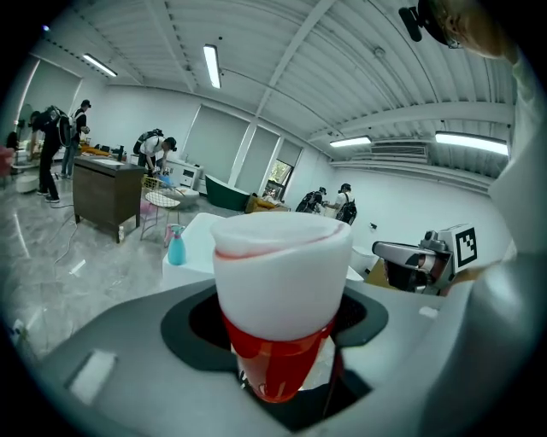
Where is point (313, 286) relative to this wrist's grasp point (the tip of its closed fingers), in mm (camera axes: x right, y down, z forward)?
(14, -15, -45)

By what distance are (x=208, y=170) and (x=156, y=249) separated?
272.1 centimetres

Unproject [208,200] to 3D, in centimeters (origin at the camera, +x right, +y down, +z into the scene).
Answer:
(-161.2, -42.9, 297.3)

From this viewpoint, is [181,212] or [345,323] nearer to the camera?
[345,323]

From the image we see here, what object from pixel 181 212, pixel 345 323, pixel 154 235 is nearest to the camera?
pixel 345 323

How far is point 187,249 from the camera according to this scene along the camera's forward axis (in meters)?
0.57

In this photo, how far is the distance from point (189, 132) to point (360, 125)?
3802mm

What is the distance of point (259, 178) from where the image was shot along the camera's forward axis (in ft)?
12.05

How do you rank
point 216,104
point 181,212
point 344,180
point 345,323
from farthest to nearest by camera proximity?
point 344,180 > point 216,104 > point 181,212 > point 345,323

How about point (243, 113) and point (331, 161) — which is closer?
point (243, 113)

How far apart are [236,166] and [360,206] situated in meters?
3.51

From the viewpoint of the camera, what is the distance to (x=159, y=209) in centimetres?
168.2

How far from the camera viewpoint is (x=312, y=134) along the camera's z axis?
3077mm

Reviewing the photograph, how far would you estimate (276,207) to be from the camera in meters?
2.76

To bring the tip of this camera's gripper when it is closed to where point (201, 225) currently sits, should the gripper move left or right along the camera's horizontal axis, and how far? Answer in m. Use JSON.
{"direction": "left", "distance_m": 0.560}

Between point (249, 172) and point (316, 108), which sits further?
point (249, 172)

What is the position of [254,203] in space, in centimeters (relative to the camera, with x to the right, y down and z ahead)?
(-46.9, -32.7, 299.0)

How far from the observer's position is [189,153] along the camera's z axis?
9.159ft

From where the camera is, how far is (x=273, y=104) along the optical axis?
2.33 m

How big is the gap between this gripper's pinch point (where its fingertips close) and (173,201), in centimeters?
161.0

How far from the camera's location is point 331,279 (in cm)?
6.6

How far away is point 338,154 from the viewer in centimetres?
354.9

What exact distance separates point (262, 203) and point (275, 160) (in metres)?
1.61

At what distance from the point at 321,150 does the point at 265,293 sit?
4.30 metres

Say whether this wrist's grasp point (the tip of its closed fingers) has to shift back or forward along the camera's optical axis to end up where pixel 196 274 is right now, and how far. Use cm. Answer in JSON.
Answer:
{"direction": "forward", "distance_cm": 34.7}

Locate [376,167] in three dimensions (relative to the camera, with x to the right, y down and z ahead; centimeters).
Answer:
(267.2, -130.5, 273.1)

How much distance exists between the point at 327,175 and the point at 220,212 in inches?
141.70
